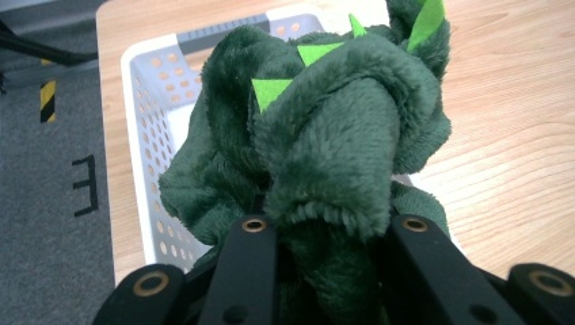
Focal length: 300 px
1. Give me the depth of the spot at column 342, row 278.
(a) 6 in
(b) 3 in
(c) 12 in
(b) 3 in
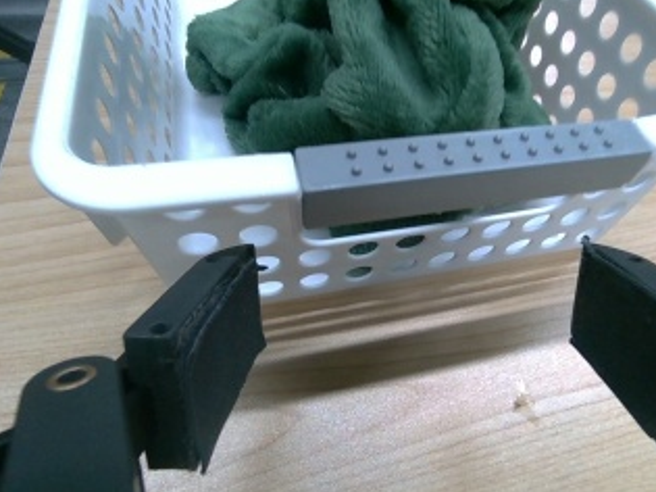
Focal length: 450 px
2. Give me the depth of the basket at column 169, row 192.
(a) 2 in
(b) 3 in
(c) 13 in
(d) 7 in
(b) 3 in
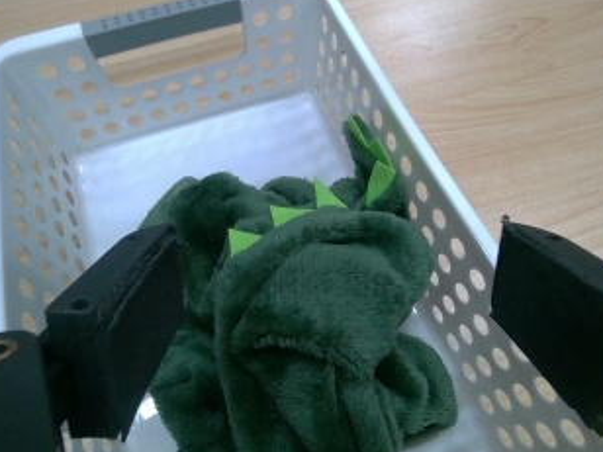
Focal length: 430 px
3. Give me the depth of the basket at column 26, row 77.
(a) 17 in
(b) 4 in
(c) 8 in
(c) 8 in
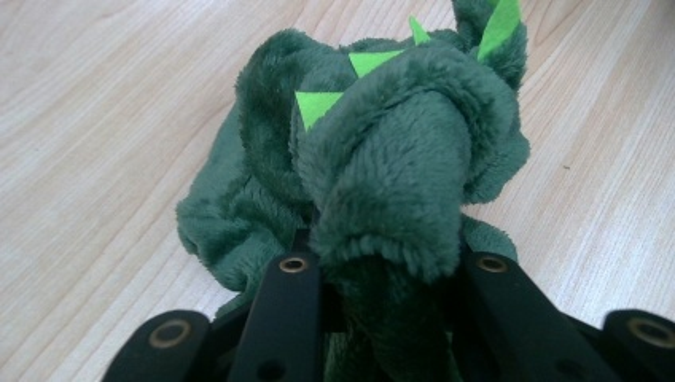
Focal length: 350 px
4. Give me the depth of the green plush dinosaur at column 374, row 174.
(a) 3 in
(b) 2 in
(a) 3 in
